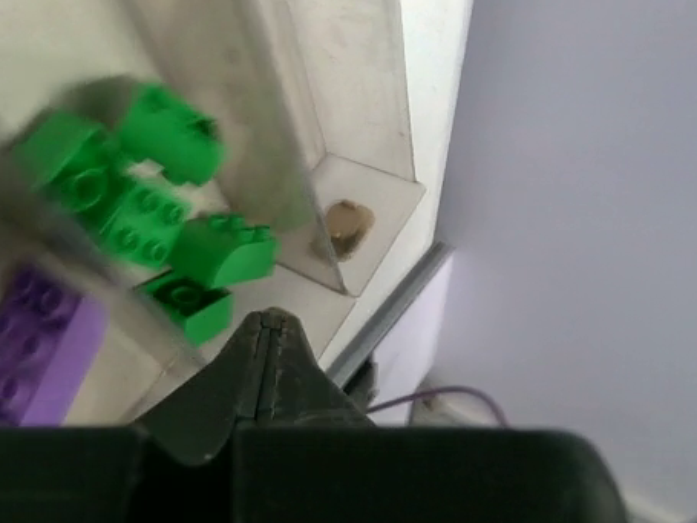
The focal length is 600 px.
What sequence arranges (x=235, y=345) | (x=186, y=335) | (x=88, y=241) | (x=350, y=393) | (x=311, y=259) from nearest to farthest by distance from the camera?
(x=235, y=345) → (x=88, y=241) → (x=186, y=335) → (x=311, y=259) → (x=350, y=393)

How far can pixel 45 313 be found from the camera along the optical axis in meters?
0.187

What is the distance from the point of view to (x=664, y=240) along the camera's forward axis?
585 mm

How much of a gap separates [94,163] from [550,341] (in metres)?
0.644

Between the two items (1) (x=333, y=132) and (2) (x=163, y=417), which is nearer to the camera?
(2) (x=163, y=417)

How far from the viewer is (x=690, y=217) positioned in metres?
0.560

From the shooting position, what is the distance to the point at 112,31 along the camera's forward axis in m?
0.198

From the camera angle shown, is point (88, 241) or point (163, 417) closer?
point (163, 417)

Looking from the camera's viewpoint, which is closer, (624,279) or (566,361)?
(624,279)

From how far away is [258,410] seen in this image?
0.086 meters

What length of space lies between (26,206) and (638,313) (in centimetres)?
61.6

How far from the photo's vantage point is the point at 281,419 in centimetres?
8.2

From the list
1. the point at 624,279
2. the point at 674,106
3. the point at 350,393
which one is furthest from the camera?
the point at 624,279

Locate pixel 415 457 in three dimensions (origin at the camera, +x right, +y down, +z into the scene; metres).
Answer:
(0.004, 0.011, 0.033)

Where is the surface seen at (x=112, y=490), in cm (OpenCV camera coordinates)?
(-1.4, 1.3, 3.4)

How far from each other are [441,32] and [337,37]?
0.193 metres

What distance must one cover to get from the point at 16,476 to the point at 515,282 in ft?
2.315

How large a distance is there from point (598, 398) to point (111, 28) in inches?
27.88

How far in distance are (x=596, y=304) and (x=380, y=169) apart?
0.415m

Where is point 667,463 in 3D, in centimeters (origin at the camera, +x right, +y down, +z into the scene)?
(38.1, 24.3, 75.2)

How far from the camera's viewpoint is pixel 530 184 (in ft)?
2.033

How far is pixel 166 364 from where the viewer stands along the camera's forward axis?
0.992ft

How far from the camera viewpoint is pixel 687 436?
0.710 meters
